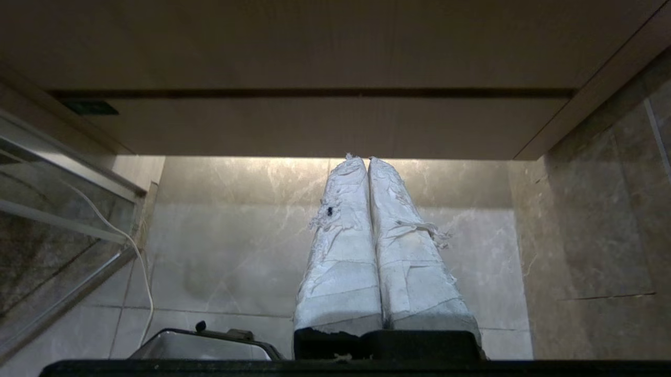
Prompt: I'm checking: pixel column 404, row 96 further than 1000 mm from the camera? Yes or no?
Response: No

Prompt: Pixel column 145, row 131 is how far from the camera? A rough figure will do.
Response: Roughly 757 mm.

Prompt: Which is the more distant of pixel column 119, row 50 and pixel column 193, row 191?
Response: I think pixel column 193, row 191.

